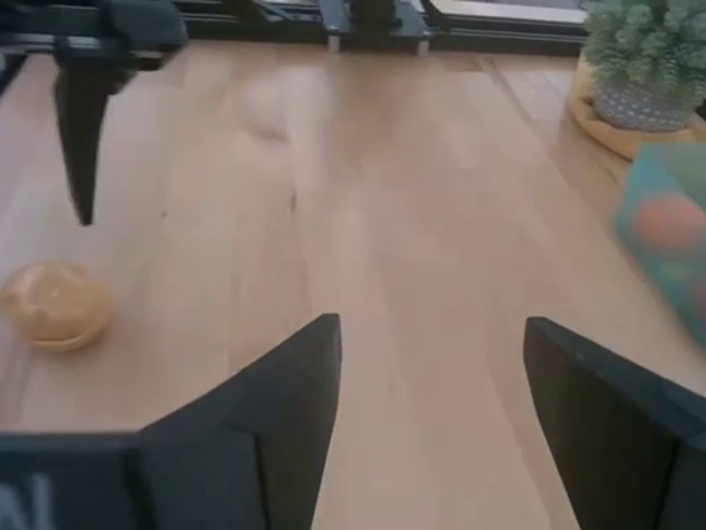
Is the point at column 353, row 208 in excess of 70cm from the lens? No.
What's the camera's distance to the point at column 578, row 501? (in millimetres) The point at column 578, row 501 sits about 81mm away.
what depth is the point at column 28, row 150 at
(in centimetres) Estimated at 37.8cm.
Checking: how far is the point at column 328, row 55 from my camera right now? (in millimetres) Its depth is about 552mm.
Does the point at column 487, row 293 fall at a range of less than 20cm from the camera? No.
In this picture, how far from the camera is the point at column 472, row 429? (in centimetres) About 24.6cm from the camera.
